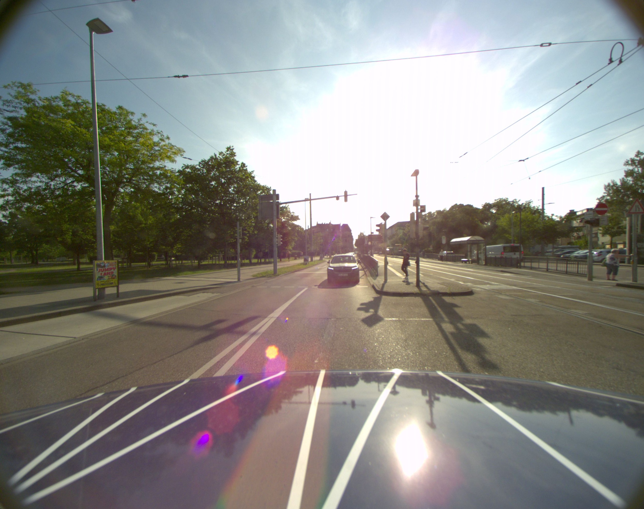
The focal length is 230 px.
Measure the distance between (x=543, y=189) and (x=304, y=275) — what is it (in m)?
41.3

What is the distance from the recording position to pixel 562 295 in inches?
319

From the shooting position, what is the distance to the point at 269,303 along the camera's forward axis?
793 cm

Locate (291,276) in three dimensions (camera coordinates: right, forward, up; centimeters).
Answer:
(-239, 1722, -148)

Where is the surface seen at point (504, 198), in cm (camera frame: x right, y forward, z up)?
(5064, 6326, 1642)

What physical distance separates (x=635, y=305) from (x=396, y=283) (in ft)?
24.2

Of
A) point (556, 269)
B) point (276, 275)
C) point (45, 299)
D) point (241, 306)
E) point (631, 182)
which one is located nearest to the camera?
point (241, 306)

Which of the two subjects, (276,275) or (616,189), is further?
(616,189)

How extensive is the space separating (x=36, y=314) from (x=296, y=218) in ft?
102

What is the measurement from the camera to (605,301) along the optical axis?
7.00 meters

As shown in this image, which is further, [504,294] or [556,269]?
[556,269]

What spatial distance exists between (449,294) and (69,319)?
10971mm

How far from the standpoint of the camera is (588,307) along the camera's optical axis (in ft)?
21.0

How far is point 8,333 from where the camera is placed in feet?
16.2

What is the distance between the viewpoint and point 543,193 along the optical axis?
35034 millimetres

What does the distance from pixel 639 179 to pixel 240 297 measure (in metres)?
57.1

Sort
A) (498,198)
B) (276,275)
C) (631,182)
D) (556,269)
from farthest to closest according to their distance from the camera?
(498,198) > (631,182) > (556,269) > (276,275)

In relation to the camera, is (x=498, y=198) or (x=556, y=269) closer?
(x=556, y=269)

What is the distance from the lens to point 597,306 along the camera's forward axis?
6456mm

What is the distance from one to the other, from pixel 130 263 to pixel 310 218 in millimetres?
24023

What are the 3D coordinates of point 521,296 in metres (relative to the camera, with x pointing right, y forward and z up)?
(6.99, 7.96, -1.39)

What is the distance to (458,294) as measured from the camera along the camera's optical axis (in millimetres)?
7675

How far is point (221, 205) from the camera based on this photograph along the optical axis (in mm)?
21754
